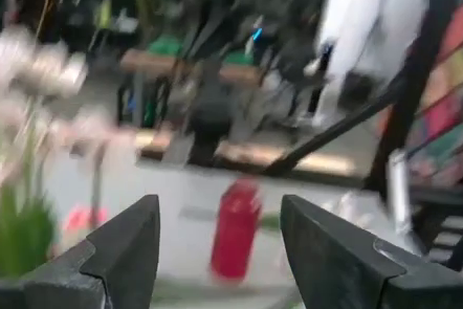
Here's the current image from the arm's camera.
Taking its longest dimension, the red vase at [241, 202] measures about 13.8 centimetres.
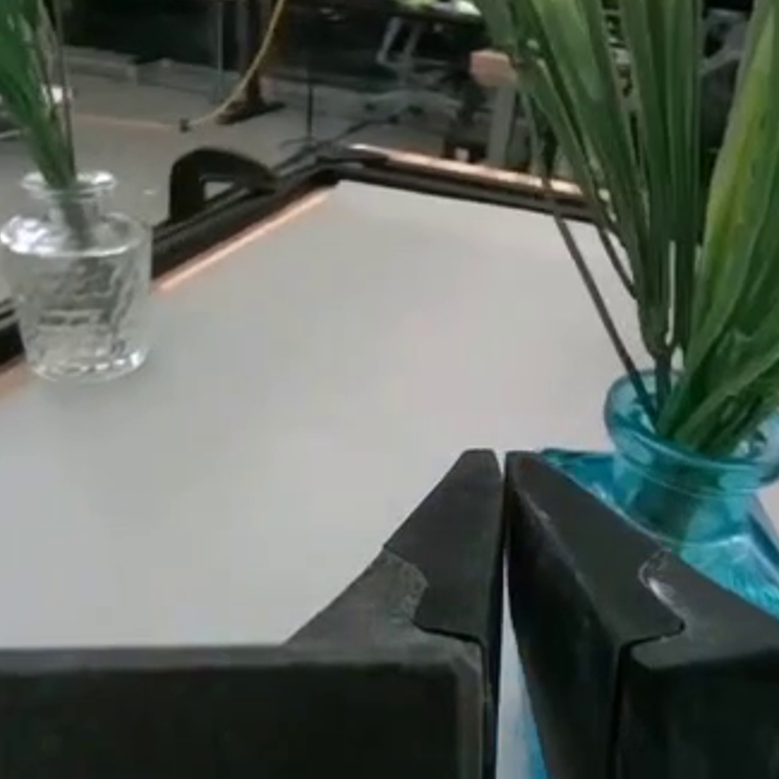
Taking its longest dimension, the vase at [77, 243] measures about 9.9 centimetres.
